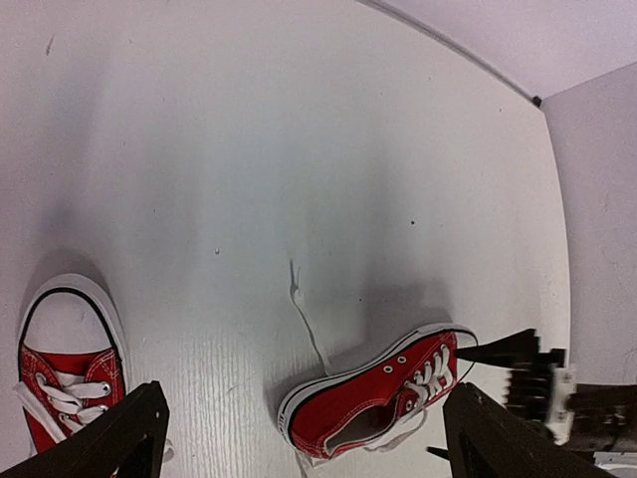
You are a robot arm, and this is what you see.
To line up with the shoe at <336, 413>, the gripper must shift right.
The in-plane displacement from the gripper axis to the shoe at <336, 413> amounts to 2.1 cm right and 15.1 cm down.
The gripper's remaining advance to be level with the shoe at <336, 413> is 9.8 cm.
